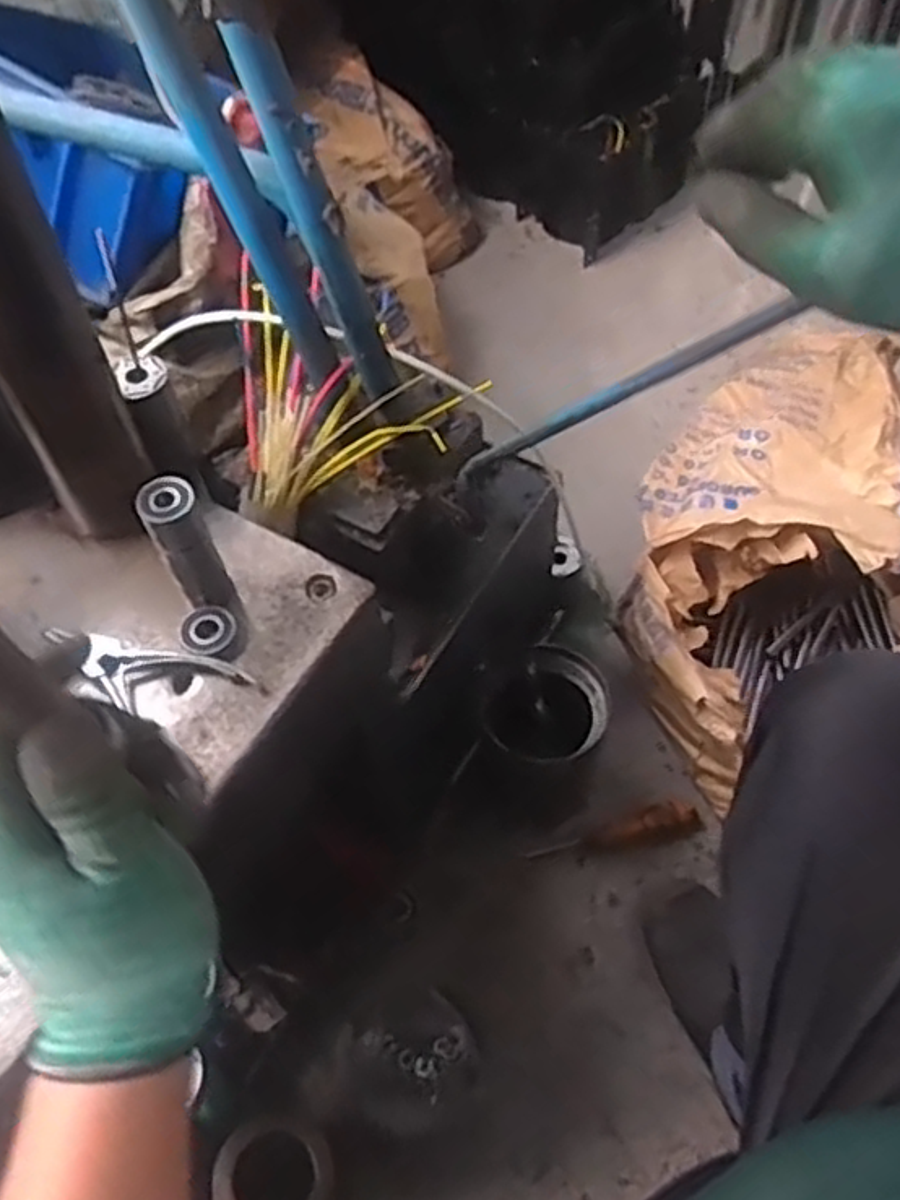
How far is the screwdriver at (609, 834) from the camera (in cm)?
99.2
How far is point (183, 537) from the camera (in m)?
0.575
